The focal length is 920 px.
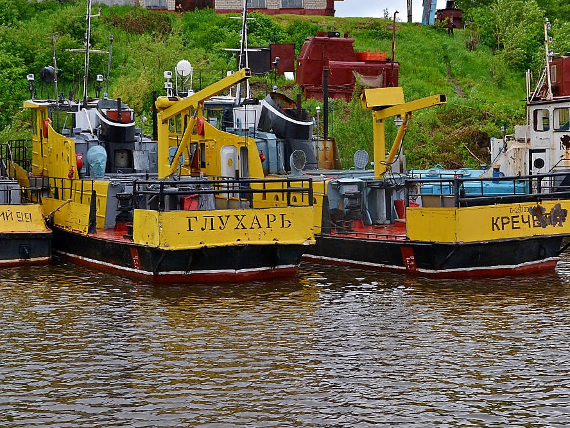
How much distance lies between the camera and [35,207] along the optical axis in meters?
21.8

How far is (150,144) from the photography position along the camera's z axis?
25659 millimetres

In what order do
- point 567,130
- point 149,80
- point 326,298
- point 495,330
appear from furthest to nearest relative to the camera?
point 149,80, point 567,130, point 326,298, point 495,330

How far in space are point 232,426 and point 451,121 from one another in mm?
28787

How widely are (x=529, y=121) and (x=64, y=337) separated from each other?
763 inches

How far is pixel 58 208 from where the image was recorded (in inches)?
923

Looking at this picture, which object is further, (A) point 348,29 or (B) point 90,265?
(A) point 348,29

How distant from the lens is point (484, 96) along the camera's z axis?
4092 centimetres

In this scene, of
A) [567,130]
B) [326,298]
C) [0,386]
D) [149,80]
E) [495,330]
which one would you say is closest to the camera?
[0,386]

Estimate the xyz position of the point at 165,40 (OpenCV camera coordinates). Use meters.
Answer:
(-5.84, -8.52, 44.97)

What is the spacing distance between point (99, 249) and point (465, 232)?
8167 mm

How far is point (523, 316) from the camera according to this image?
1585 centimetres

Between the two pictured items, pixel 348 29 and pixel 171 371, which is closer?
pixel 171 371

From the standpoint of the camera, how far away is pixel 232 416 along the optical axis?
11.0m

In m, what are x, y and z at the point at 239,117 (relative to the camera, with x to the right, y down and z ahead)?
(-1.24, -2.64, 25.19)

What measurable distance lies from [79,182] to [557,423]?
1508 centimetres

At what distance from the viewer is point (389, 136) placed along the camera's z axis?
1415 inches

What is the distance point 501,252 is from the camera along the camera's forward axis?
18.8 metres

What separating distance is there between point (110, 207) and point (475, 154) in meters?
19.1

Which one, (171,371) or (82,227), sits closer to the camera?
(171,371)

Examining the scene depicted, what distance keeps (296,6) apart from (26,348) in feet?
128

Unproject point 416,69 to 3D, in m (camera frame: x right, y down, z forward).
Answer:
(6.57, -7.20, 45.31)

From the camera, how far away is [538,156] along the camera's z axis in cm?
2919
